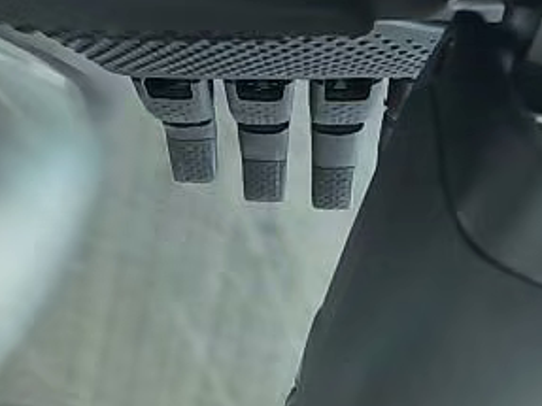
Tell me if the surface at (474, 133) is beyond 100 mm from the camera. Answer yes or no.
no
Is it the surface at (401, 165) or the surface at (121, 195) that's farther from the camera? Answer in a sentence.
The surface at (121, 195) is farther.
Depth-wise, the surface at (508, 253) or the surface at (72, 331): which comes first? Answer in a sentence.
The surface at (508, 253) is closer to the camera.
